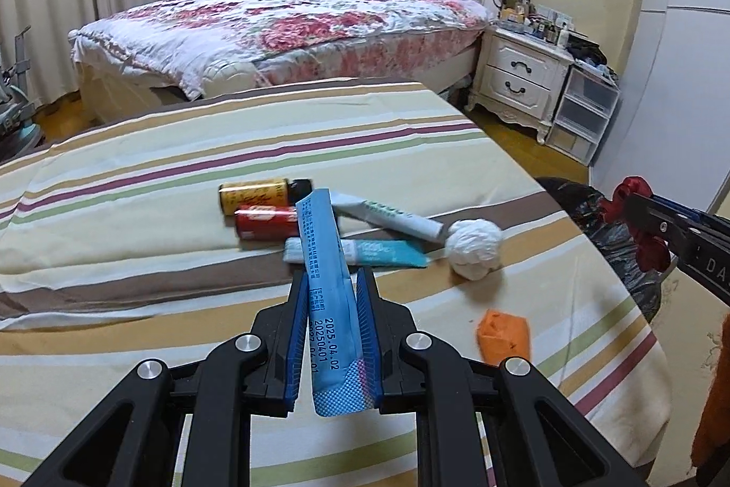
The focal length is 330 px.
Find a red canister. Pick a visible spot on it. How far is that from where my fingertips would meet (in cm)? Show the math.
Where the fingertips would meet: at (331, 284), depth ≈ 13.1 cm
Red canister: at (267, 220), depth ≈ 21.4 cm
Forward = object depth - fingertip depth = 21.4 - 13.1 = 8.3 cm
Right of the fingertips ≈ -4.3 cm
Down from the fingertips ≈ -2.1 cm
Total distance = sqrt(forward^2 + right^2 + down^2) = sqrt(8.3^2 + (-4.3)^2 + (-2.1)^2) = 9.6 cm
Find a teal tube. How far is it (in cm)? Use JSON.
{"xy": [381, 252], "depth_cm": 21.2}
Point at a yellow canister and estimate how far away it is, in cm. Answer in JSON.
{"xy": [254, 197], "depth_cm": 23.3}
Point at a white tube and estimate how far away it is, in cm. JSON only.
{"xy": [392, 218], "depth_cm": 22.8}
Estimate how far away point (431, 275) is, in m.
0.208
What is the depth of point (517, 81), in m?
1.519
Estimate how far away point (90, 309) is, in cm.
16.8
